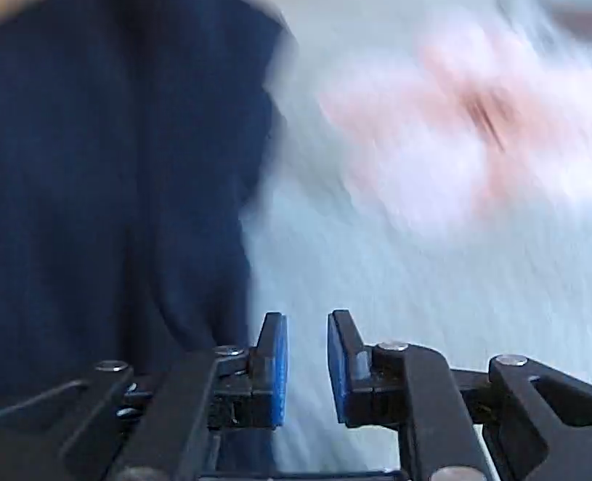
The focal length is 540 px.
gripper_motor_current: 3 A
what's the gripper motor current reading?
The gripper motor current reads 3 A.

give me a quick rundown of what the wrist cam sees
A dark navy piece of cloth fills the left side, lying over a pale grey-green fabric surface with a big blurry pink flower on it. The black gripper's two fingers, with blue inner pads, are open at the bottom of the frame.

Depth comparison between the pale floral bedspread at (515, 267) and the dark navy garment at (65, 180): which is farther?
pale floral bedspread

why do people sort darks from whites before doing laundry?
So dye from the dark clothes doesn't bleed onto the white ones.

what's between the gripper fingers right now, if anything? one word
Nothing

